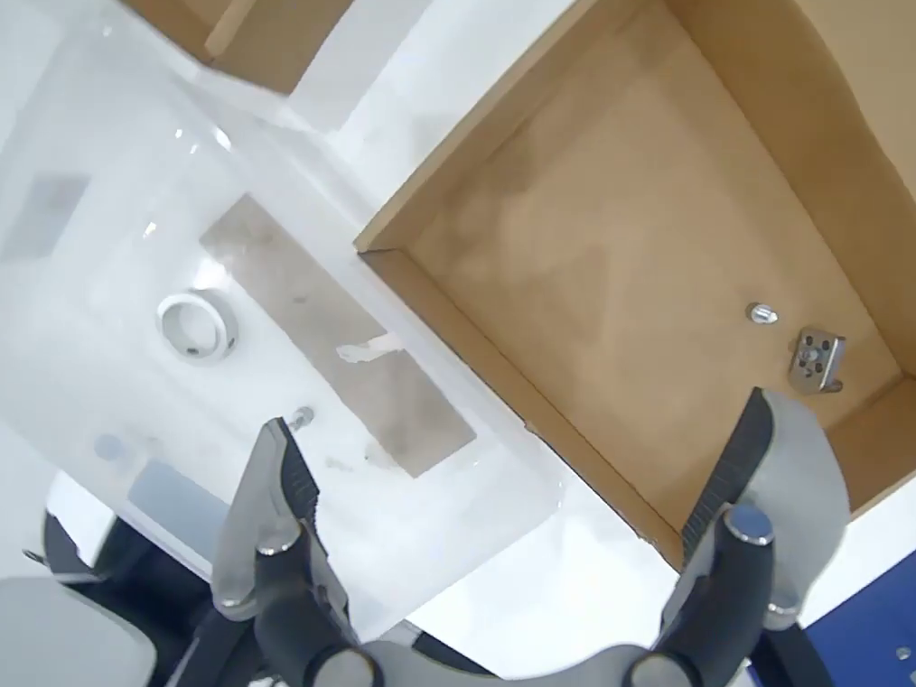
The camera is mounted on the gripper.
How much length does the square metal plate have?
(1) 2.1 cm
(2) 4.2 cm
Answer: 2
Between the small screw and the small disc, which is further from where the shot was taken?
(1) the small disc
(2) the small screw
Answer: 2
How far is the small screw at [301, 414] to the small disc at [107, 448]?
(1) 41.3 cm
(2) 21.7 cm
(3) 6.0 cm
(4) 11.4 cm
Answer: 4
